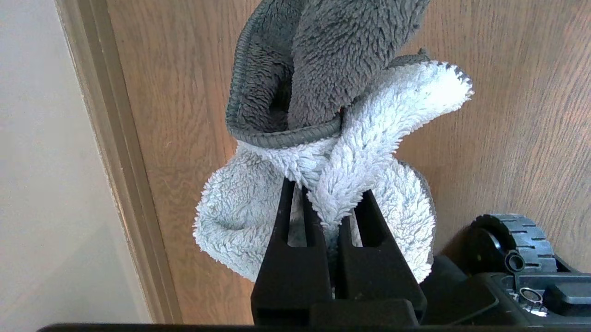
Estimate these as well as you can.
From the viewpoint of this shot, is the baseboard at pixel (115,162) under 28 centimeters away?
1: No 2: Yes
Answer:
1
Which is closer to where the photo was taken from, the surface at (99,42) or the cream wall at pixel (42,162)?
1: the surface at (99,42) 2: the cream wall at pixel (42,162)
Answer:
2
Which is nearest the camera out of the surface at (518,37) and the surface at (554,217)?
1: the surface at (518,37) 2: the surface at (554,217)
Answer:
1
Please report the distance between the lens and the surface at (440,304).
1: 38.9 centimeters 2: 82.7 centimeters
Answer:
1
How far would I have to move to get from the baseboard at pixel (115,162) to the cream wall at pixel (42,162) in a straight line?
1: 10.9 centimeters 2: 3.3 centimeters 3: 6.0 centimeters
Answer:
1
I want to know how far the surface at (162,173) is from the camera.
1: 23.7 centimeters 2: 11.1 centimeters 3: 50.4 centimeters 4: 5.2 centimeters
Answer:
3
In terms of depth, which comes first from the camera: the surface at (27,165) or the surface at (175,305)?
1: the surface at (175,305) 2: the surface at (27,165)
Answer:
2
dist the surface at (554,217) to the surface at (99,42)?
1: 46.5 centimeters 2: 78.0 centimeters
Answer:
2
